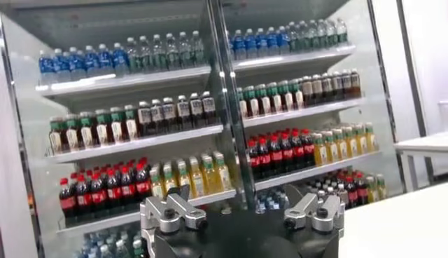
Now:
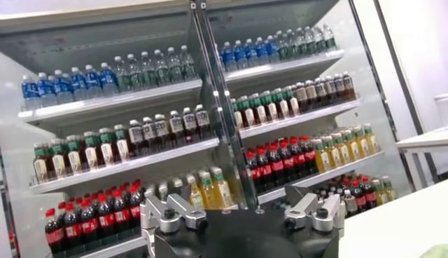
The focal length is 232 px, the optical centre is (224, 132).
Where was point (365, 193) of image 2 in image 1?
[357, 188]
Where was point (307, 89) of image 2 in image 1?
[314, 83]
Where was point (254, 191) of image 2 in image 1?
[252, 178]
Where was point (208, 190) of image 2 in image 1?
[209, 173]
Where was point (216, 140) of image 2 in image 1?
[220, 127]
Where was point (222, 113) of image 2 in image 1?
[228, 101]
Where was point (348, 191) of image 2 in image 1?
[342, 186]
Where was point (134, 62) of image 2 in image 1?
[146, 44]
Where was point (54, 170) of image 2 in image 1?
[67, 143]
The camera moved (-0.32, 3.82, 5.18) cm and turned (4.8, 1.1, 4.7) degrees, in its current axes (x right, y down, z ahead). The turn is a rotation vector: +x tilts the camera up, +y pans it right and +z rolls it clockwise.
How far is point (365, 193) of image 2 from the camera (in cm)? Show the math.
Match in image 1: (357, 188)
Lens distortion: small
Without the rotation = (357, 188) rotated by (-4.8, -1.1, -4.7) degrees = (359, 197)
Disparity in x = 359 - 365 = -6 px, too small to triangulate
Estimated depth ~ 132.6 cm
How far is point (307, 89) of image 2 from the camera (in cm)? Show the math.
Match in image 1: (314, 83)
Lens distortion: small
Without the rotation = (314, 83) rotated by (-4.8, -1.1, -4.7) degrees = (304, 96)
Disparity in y = 96 - 89 = 7 px, too small to triangulate
Estimated depth ~ 139.6 cm
